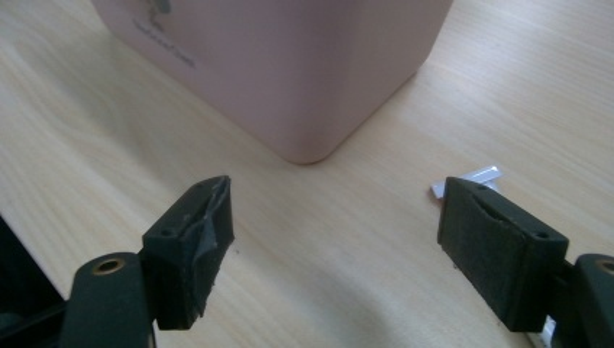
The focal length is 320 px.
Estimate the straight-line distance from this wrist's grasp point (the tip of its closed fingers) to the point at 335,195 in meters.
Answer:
0.056

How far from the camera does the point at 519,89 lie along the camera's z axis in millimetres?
225

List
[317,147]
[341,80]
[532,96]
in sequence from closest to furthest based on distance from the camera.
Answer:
[341,80], [317,147], [532,96]

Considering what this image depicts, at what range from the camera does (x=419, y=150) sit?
0.188m

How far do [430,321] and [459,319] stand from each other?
1.3 cm

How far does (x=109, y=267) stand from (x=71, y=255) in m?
0.105

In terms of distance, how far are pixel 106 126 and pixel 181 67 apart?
5.7 centimetres

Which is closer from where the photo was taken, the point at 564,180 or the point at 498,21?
the point at 564,180

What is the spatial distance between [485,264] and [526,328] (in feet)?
0.049

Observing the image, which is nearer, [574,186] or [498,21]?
[574,186]

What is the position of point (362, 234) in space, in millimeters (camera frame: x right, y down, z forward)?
(28, 30, 157)

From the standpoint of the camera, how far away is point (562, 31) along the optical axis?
0.270m

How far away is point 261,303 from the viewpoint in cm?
13.6

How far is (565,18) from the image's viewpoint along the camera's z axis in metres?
0.283

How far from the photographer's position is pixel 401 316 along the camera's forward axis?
136mm

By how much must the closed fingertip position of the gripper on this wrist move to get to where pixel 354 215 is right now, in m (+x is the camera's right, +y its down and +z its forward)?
(0.016, 0.013, 0.050)

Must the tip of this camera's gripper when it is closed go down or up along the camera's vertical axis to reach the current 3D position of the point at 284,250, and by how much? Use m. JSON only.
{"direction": "down", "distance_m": 0.028}

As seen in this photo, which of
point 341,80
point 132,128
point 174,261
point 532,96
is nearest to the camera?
point 174,261

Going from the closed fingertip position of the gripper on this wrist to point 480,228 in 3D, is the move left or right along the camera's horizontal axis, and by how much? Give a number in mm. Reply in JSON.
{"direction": "right", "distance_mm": 35}

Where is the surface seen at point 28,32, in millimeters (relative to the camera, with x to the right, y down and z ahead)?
(-206, -106, 232)

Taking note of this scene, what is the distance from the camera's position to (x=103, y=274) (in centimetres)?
6.1

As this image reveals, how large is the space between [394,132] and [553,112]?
0.117 m

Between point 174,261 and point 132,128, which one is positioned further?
point 132,128

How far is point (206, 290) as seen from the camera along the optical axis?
0.075m

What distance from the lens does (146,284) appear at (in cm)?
6.3

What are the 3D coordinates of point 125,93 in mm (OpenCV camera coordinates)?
(-117, -52, 202)
